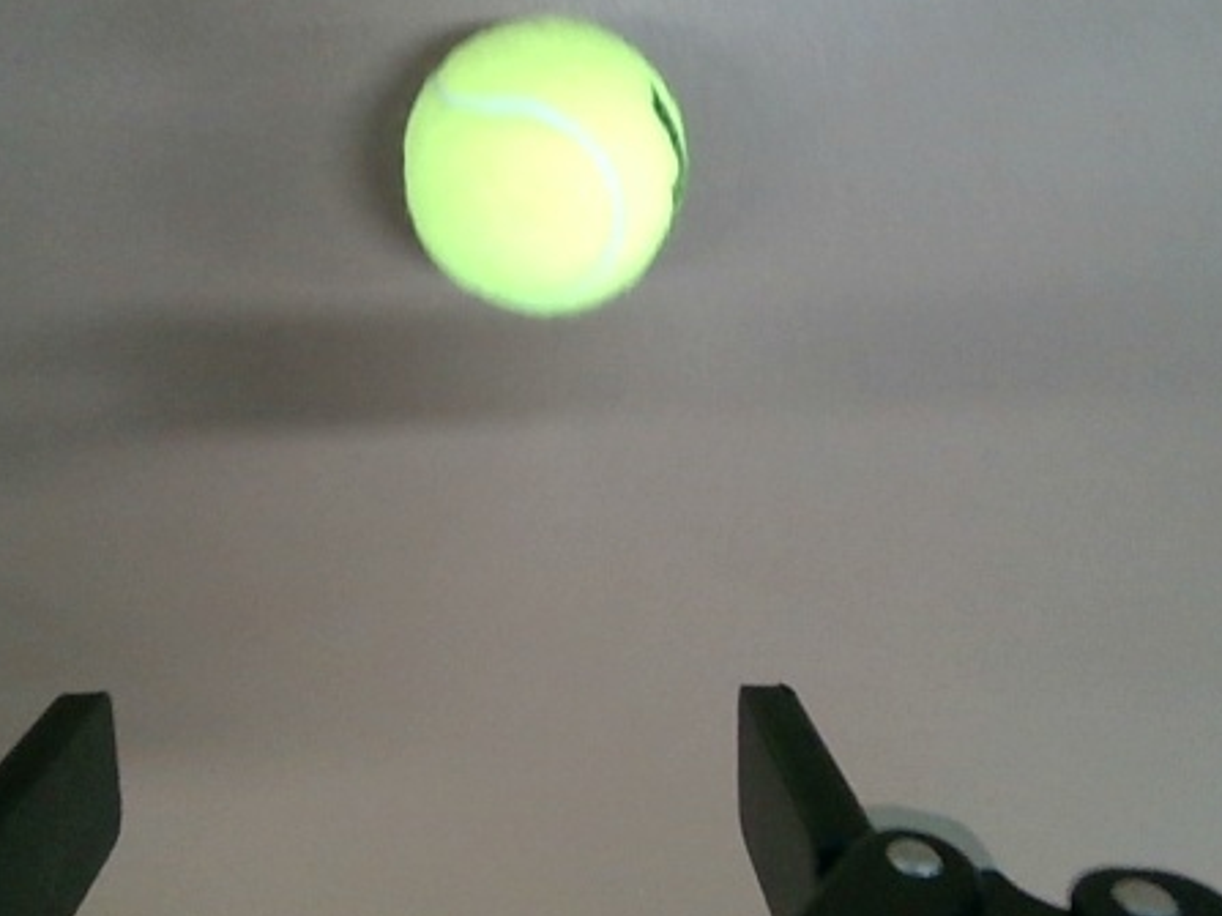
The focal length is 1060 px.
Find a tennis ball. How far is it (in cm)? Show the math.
Pixel: (542, 129)
Edges: (546, 20), (546, 315)
Size in pixels = 315 − 20 = 295 px
Actual size ≈ 6.7 cm
Depth = focal length × actual size / size in pixels = 1060 × 6.7 / 295 = 24.1 cm
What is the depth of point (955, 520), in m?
0.327
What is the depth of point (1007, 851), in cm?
37.4
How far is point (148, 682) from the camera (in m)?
0.330
